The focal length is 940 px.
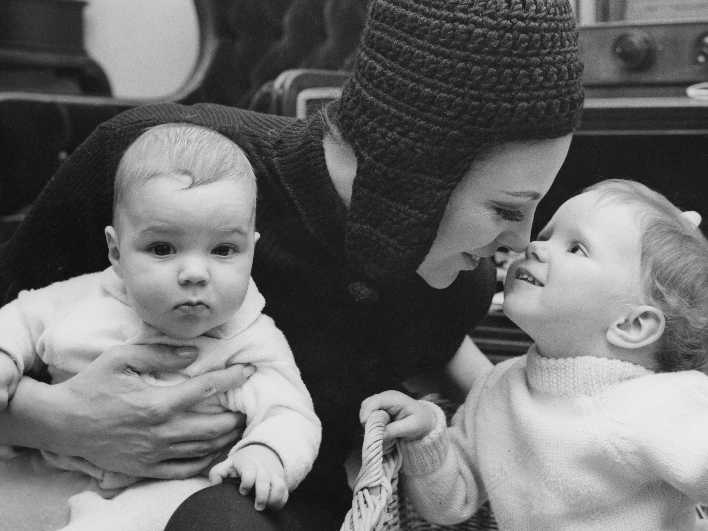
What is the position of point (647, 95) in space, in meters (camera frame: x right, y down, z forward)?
(0.51, -0.30, 1.64)

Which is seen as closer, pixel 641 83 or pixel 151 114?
pixel 151 114

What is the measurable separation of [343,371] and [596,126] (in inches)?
26.9

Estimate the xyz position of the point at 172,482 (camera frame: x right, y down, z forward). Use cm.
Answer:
(-19, 22, 97)

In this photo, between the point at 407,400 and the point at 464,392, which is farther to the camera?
the point at 464,392

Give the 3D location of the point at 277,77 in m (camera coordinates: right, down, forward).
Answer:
(-0.14, -0.35, 1.74)

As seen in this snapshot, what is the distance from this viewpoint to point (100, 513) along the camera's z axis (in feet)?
3.07

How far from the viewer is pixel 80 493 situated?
0.98 m

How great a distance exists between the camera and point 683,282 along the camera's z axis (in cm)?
102

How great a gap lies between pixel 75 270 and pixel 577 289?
0.58 meters

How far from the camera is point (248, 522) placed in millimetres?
850

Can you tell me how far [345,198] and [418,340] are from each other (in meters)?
0.24

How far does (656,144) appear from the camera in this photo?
152 cm

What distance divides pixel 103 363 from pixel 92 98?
69 cm

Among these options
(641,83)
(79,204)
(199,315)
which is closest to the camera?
(199,315)

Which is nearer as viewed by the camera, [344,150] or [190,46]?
[344,150]

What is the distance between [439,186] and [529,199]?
0.11m

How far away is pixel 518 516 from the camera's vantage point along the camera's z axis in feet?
3.36

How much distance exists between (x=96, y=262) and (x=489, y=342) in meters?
0.84

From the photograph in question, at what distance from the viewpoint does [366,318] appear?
1.13 meters

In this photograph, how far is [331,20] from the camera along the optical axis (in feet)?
6.27

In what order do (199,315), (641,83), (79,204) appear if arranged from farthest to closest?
1. (641,83)
2. (79,204)
3. (199,315)

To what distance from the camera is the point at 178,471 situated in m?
0.97
